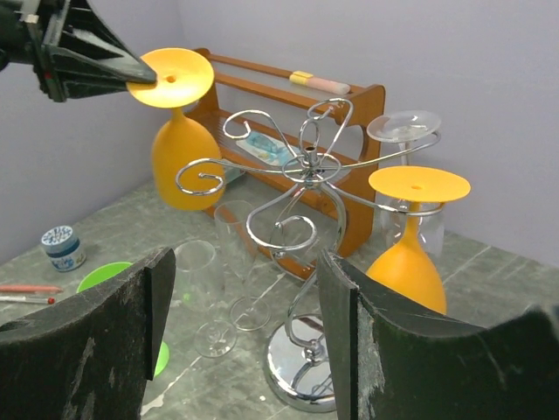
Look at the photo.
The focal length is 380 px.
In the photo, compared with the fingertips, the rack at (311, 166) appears higher.
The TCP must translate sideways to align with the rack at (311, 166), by 5.3 cm right.
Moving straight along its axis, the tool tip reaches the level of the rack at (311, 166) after 17.9 cm.
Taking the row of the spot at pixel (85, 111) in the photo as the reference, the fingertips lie below it.
